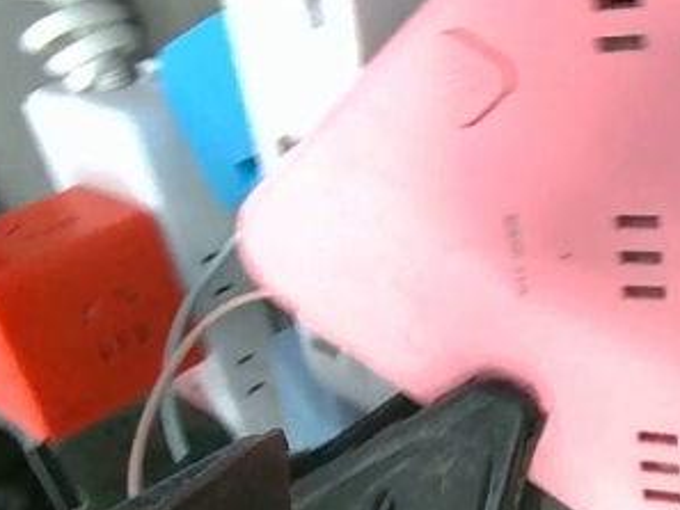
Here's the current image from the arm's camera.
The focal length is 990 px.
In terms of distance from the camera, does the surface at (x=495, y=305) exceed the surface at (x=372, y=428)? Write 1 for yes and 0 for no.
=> 0
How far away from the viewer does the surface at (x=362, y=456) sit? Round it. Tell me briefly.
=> 20 cm.
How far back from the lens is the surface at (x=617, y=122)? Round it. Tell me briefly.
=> Somewhere near 16 cm.
